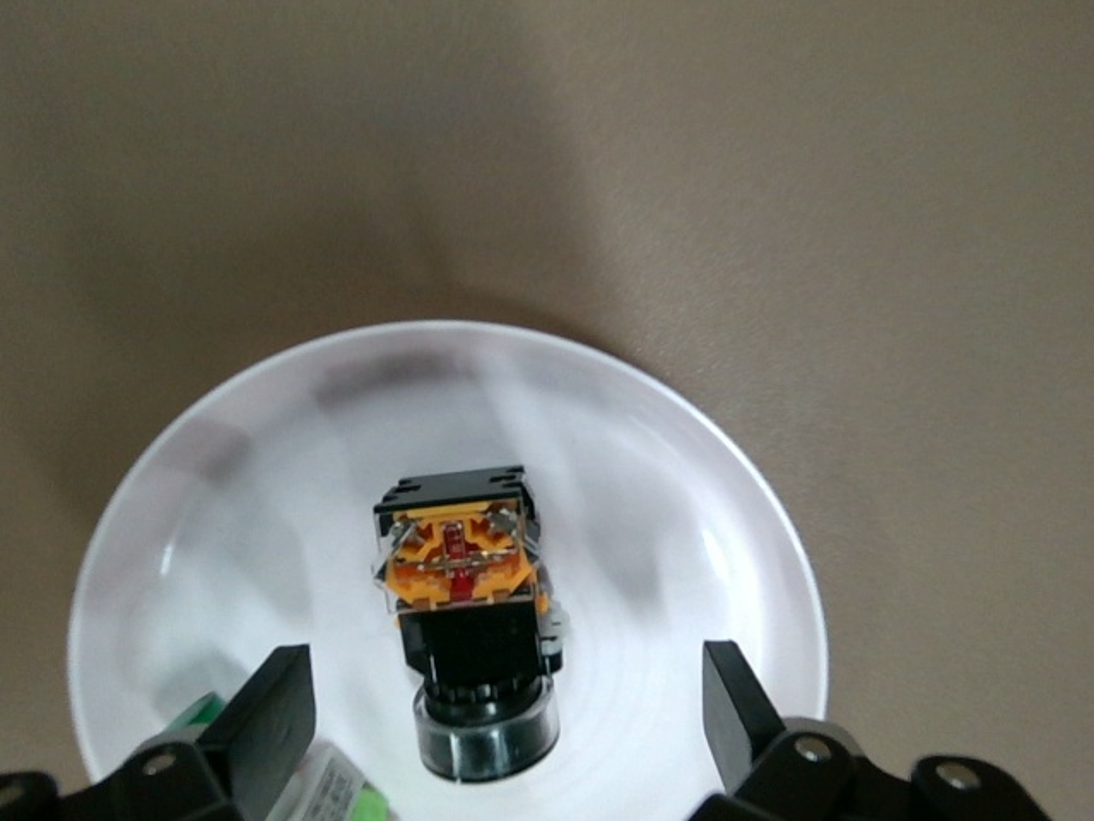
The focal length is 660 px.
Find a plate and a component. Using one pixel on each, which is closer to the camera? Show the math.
Plate: at (233, 548), depth ≈ 16.4 cm
Component: at (462, 573), depth ≈ 14.0 cm
Depths: 14.0 < 16.4
Closer to the camera: component
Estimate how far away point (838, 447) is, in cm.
16.7
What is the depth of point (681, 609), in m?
0.169
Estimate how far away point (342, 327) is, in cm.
15.8
